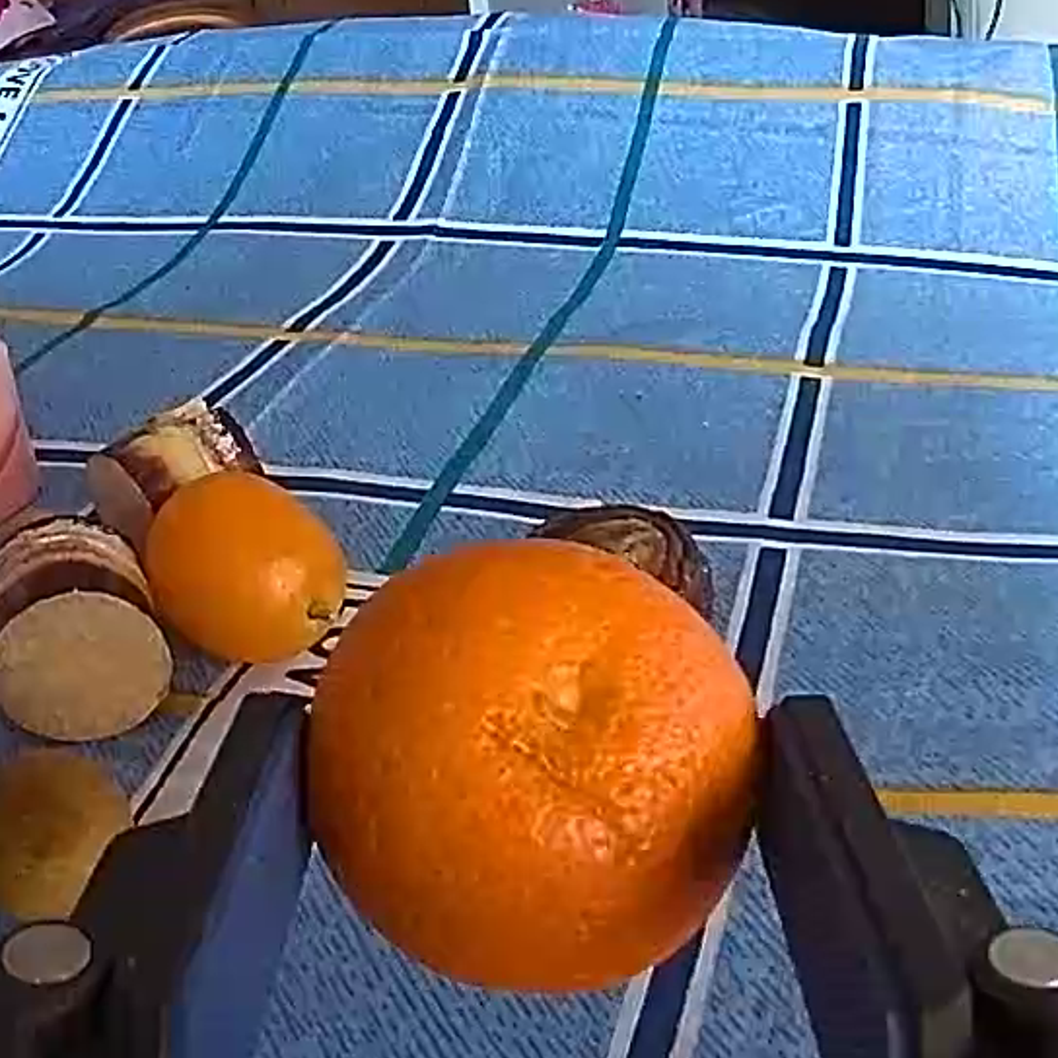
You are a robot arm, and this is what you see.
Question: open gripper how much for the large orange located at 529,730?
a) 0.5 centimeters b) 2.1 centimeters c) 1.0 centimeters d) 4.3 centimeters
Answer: d

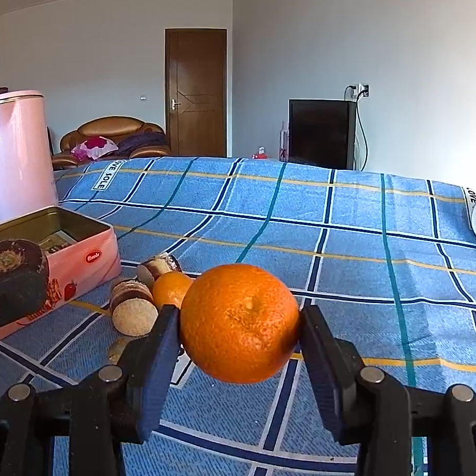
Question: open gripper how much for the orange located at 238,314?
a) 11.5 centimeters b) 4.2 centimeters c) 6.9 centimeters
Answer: b

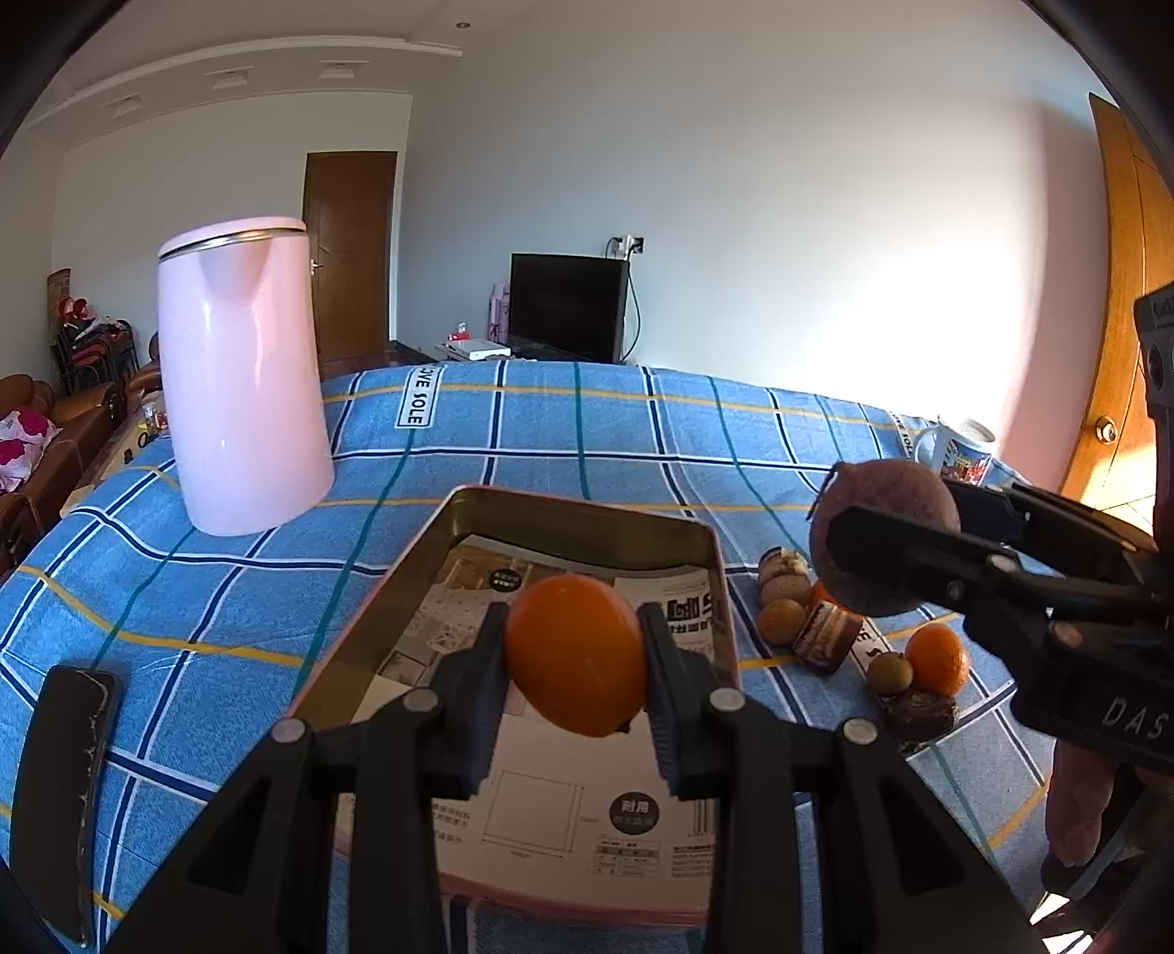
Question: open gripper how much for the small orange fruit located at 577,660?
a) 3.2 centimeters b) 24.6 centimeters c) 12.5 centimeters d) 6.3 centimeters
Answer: a

